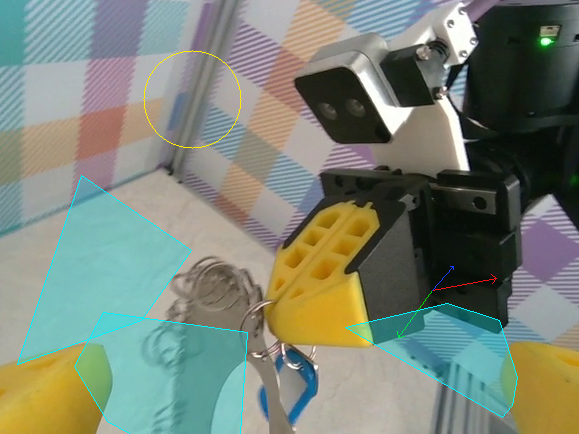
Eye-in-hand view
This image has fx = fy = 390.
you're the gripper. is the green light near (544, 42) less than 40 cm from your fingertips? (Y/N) Y
